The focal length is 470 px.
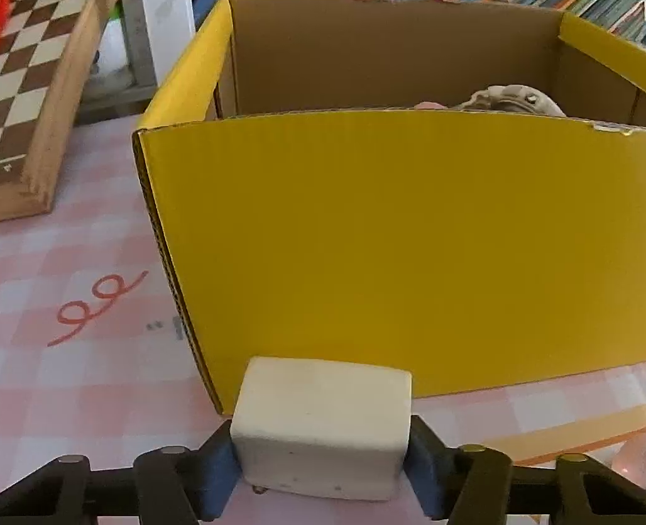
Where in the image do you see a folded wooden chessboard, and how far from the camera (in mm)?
(4, 94), 277 mm

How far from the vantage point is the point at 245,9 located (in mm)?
258

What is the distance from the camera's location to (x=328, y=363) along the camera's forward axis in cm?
14.2

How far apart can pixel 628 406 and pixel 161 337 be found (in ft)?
0.697

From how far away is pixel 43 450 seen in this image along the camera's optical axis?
0.156 m

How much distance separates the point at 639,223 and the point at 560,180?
3.9 centimetres

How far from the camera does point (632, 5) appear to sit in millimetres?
421

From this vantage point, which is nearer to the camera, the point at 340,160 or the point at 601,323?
the point at 340,160

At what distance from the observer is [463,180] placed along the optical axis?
108mm

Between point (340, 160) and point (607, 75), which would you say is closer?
point (340, 160)

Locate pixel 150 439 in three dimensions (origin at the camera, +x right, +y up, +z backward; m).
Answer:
(-0.067, -0.067, -0.163)

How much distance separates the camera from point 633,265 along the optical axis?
0.133m

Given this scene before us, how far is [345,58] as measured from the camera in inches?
11.22

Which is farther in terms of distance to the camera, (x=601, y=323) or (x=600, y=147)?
(x=601, y=323)

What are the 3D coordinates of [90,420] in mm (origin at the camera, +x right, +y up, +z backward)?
(-96, -63, -168)

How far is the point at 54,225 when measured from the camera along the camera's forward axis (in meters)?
0.273

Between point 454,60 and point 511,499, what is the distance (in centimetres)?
28.2

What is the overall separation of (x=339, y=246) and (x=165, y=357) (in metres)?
0.113
